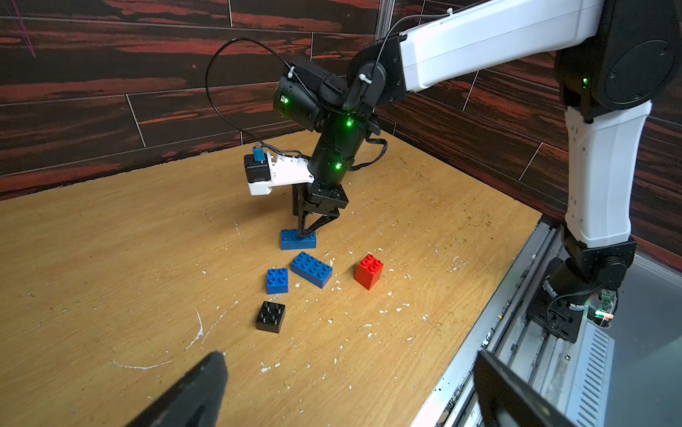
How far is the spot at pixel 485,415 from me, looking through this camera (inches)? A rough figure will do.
Depth: 3 inches.

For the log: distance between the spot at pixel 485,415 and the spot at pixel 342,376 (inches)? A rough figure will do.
Close to 11 inches.

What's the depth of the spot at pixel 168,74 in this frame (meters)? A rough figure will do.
Its depth is about 0.53 meters.

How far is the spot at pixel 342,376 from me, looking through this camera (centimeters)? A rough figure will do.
Depth: 32 centimeters.

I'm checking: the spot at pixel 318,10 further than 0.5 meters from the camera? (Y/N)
Y

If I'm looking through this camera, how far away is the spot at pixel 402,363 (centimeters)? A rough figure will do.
About 34 centimeters from the camera.

